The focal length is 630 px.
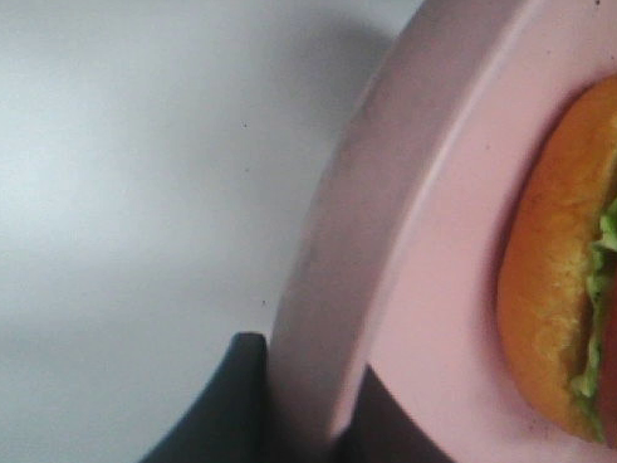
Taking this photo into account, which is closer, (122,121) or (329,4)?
(122,121)

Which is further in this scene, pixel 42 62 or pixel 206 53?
pixel 206 53

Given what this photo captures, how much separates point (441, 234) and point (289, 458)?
0.068 meters

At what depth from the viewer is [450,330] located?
0.148 meters

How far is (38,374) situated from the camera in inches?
7.38

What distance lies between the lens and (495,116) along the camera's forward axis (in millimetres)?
137

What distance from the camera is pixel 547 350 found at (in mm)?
144

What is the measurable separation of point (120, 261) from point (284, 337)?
0.118 meters

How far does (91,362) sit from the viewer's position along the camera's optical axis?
0.197m

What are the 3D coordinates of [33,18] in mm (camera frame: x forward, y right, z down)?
(159, -70, -55)

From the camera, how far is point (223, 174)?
0.208 meters

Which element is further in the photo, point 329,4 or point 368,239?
point 329,4

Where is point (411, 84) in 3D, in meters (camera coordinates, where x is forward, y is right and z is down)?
(0.083, 0.013, -0.019)

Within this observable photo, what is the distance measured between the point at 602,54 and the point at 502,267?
0.055 m

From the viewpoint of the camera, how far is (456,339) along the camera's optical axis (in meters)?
0.150

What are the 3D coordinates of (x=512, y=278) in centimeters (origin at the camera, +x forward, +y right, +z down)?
(15.1, 4.8, 1.1)

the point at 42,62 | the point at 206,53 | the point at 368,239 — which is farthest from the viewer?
the point at 206,53

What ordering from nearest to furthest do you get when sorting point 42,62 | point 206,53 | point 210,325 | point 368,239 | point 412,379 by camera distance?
point 368,239
point 412,379
point 42,62
point 206,53
point 210,325

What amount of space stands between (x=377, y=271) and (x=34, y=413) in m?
0.154

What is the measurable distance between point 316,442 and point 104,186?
4.91 inches

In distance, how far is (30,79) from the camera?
0.162m

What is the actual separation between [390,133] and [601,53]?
92 mm

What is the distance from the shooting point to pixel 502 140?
14.2 cm
